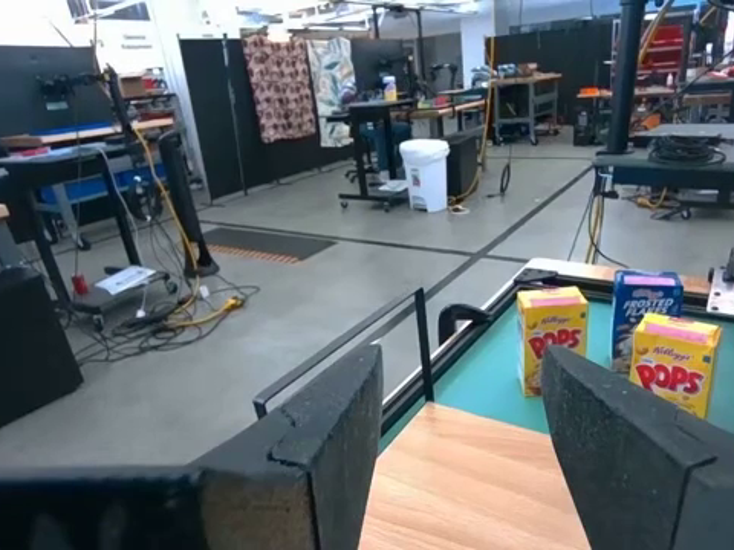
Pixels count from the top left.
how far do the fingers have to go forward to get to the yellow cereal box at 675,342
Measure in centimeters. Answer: 32 centimeters
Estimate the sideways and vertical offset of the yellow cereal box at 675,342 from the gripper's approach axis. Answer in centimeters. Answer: 23 centimeters to the right, 16 centimeters down
